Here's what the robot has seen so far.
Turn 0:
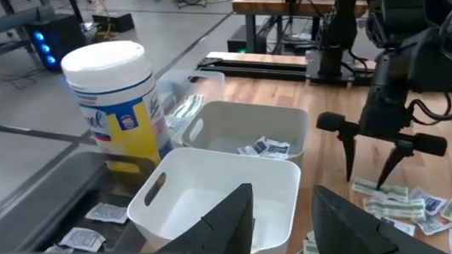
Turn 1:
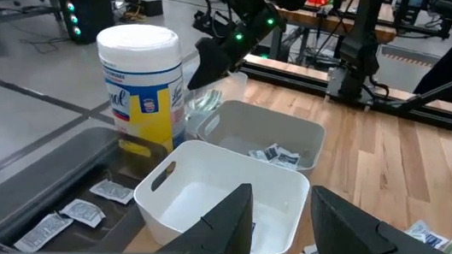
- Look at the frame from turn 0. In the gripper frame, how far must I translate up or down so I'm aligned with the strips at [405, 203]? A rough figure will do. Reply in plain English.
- The TCP, moving up or down in the tool frame to center on the strips at [405, 203], needs to go 16 centimeters down.
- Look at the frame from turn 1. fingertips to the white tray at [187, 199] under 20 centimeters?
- No
